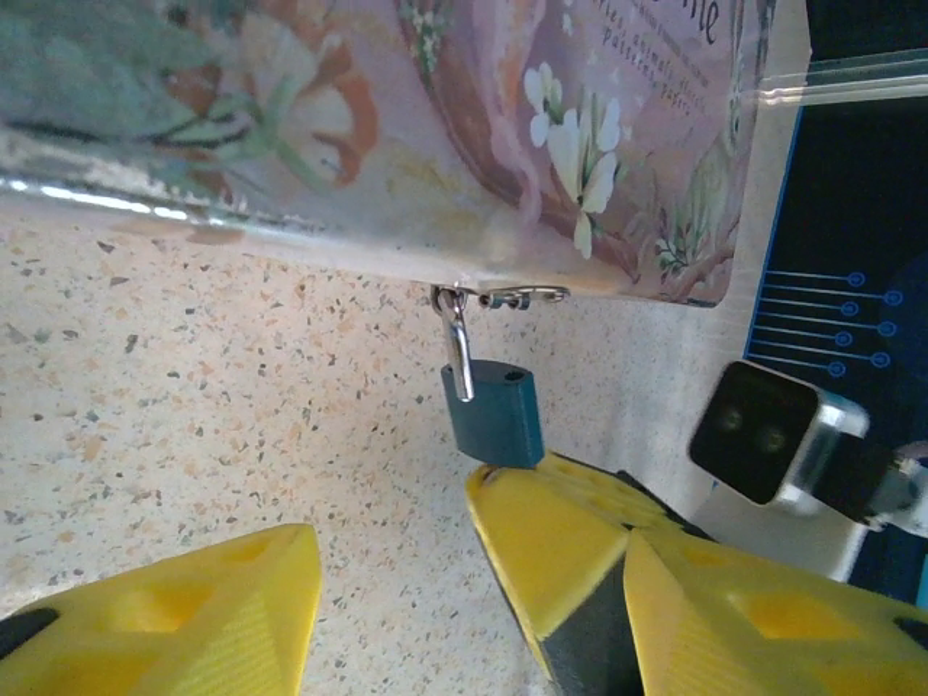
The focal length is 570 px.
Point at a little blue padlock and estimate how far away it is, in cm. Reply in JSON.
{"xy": [498, 427], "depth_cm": 14.0}
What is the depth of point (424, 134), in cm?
7.4
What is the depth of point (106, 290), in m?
0.122
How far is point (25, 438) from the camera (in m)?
0.115
